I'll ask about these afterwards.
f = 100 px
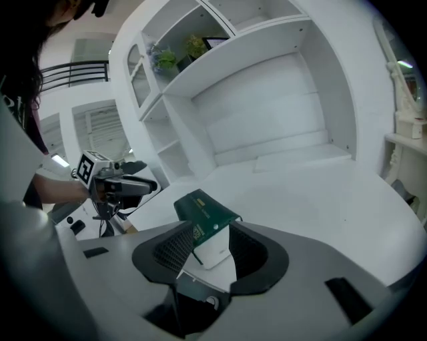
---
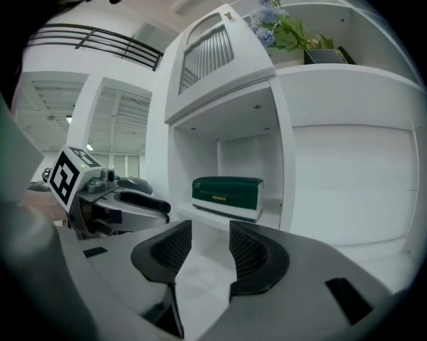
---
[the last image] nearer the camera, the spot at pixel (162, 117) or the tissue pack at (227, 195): the tissue pack at (227, 195)
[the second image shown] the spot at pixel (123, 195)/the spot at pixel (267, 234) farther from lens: the spot at pixel (123, 195)
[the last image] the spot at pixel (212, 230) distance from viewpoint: 406 mm
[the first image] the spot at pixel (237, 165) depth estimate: 578 mm
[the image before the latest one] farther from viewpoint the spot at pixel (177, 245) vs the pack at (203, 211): the pack at (203, 211)
